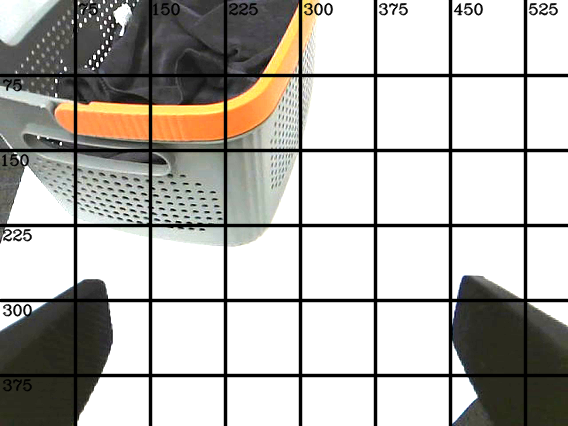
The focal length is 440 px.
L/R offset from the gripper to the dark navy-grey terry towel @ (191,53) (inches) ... 3.6 to the left
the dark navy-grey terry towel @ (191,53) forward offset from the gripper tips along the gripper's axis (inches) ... 15.2
